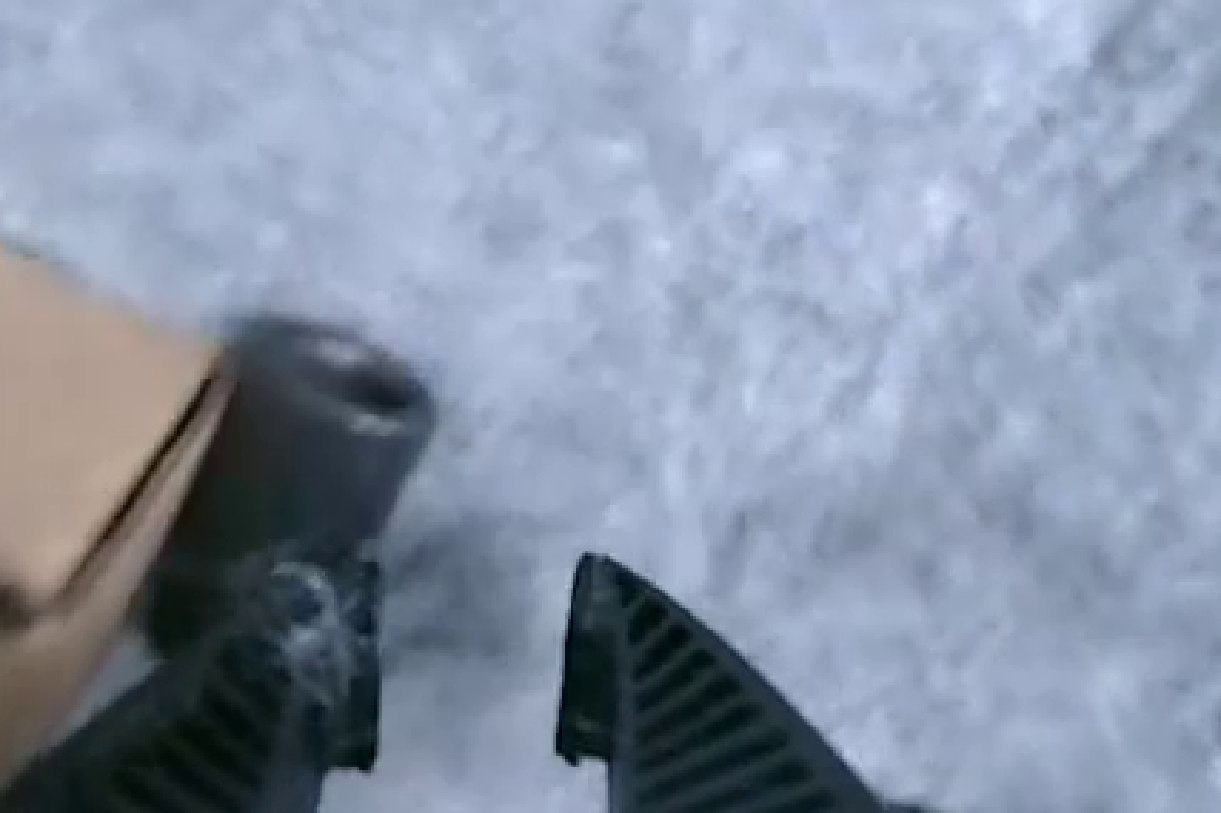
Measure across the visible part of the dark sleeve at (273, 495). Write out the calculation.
Physical size ~ 2.0 cm
Edges: (200, 472), (383, 530)
Apparent size = sqrt((383 - 200)**2 + (530 - 472)**2) = 192 px
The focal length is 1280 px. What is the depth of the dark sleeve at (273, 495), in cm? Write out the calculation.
Distance from the camera = focal length * physical size / apparent size = 1280 * 2.0 / 192 = 13.3 cm
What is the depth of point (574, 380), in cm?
12.8
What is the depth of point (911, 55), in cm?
11.4
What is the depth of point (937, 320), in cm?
12.3
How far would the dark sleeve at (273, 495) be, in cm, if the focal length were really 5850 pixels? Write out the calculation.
Distance from the camera = focal length * physical size / apparent size = 5850 * 2.0 / 192 = 60.9 cm
